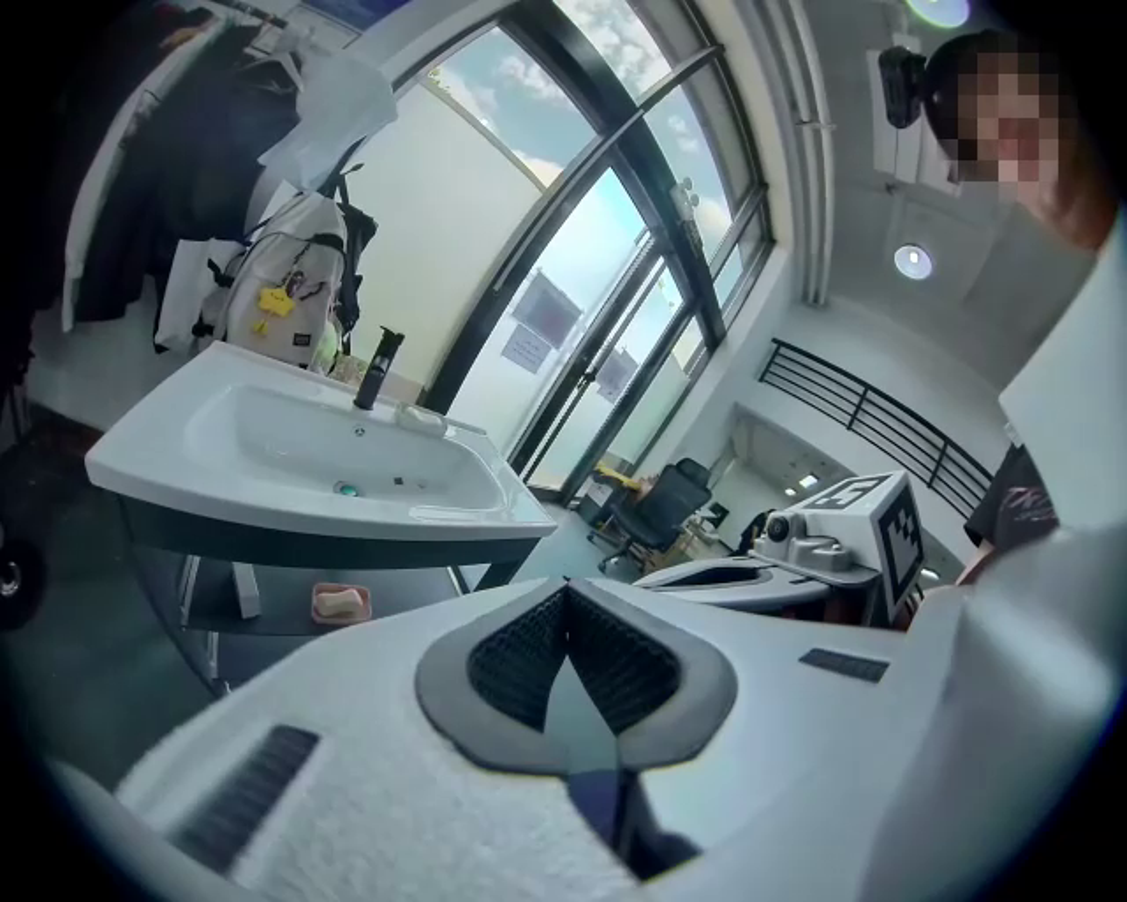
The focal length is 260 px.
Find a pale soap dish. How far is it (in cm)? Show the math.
Pixel: (419, 420)
Edge pixels: (396, 412), (445, 428)
Apparent size = sqrt((445 - 396)^2 + (428 - 412)^2) = 52 px
Real size ≈ 11.6 cm
Depth = focal length * real size / apparent size = 260 * 11.6 / 52 = 58.0 cm
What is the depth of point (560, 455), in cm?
231.8
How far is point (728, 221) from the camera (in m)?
2.023
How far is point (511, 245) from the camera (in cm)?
115.0
